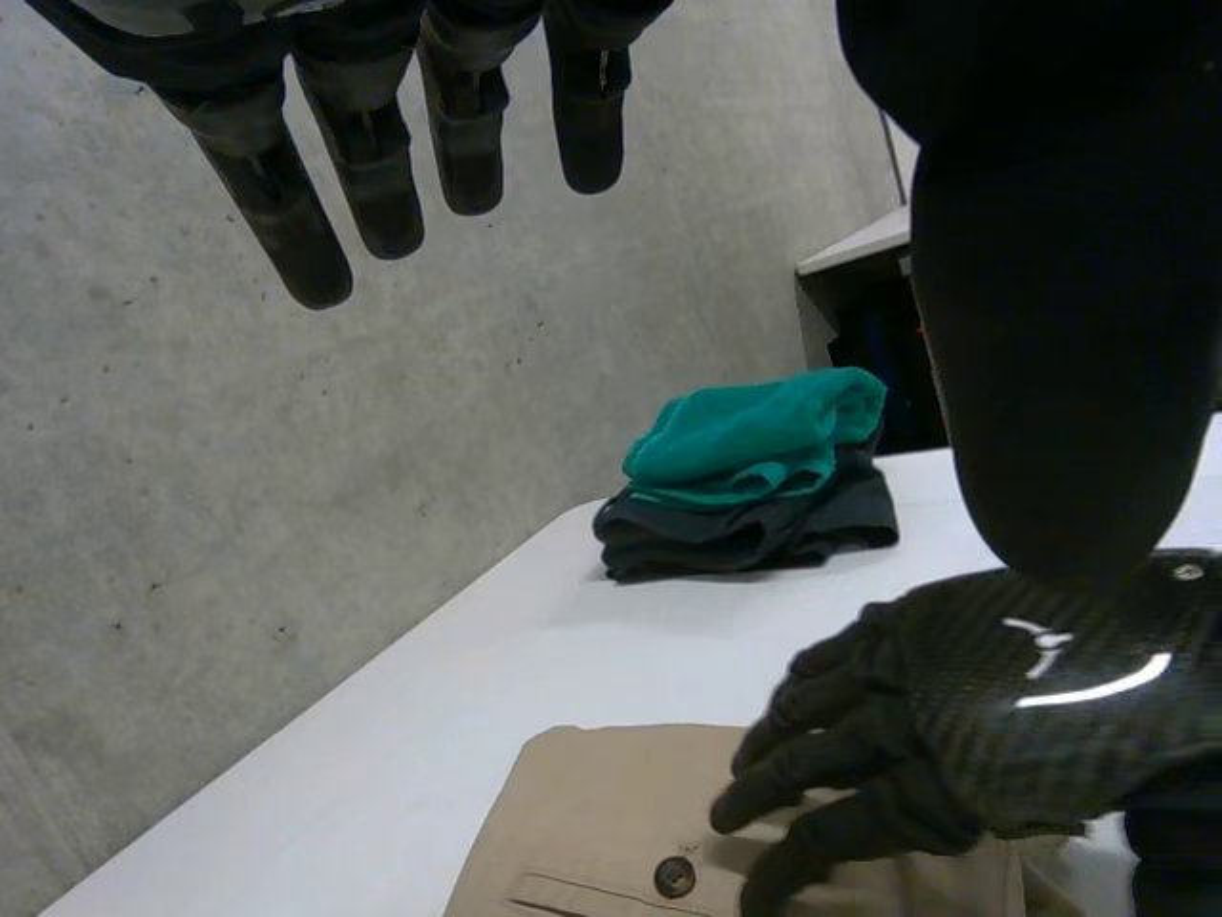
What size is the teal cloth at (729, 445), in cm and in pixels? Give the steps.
Real size ≈ 22.8 cm
Endpoints: (624, 463), (876, 421)
Apparent size = √((876 − 624)² + (463 − 421)²) = 255 px
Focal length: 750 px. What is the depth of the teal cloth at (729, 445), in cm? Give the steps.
Depth = focal length × real size / apparent size = 750 × 22.8 / 255 = 67.1 cm
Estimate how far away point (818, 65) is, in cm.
207.1
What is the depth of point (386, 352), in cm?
82.4
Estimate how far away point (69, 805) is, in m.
0.55
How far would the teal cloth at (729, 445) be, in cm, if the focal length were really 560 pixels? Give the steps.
Depth = focal length × real size / apparent size = 560 × 22.8 / 255 = 50.1 cm
